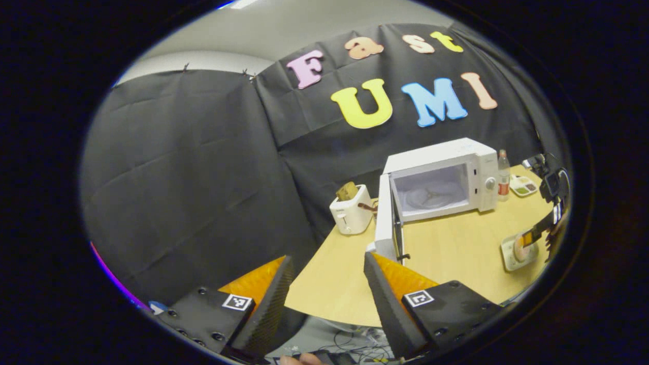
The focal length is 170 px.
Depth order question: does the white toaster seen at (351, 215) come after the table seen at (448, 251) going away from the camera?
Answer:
Yes
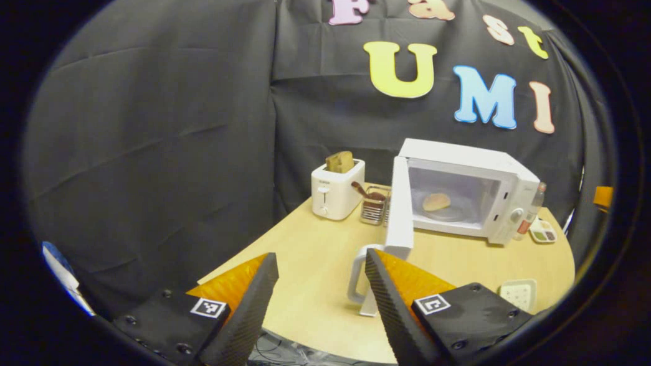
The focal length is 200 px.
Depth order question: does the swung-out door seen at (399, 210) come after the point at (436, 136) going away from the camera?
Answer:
No
